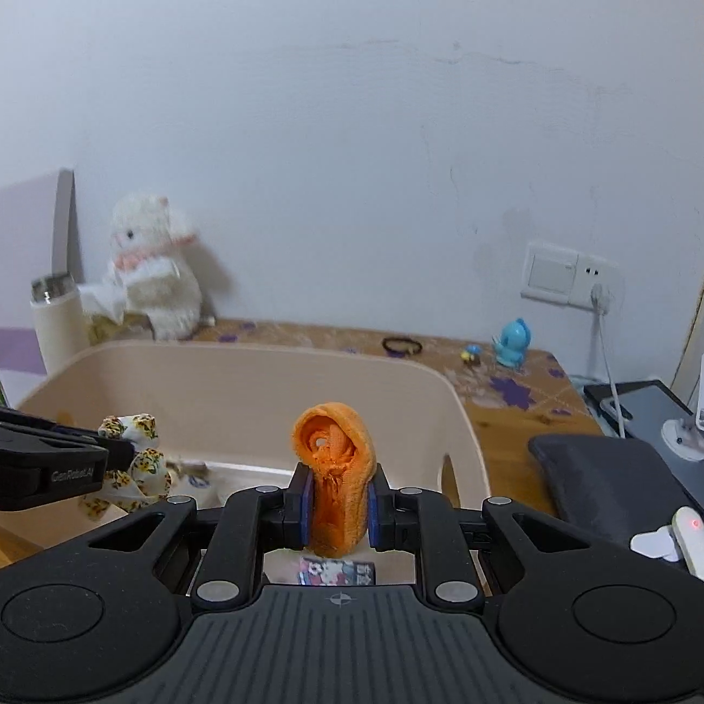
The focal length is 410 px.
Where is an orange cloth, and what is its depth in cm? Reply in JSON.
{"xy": [331, 438], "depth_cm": 13.9}
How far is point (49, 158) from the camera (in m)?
0.54
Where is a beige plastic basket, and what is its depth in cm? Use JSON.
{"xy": [226, 406], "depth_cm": 32.8}
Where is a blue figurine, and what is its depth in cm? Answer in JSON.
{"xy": [512, 345], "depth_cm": 54.5}
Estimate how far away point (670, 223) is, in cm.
47.8
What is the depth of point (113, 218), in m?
0.50
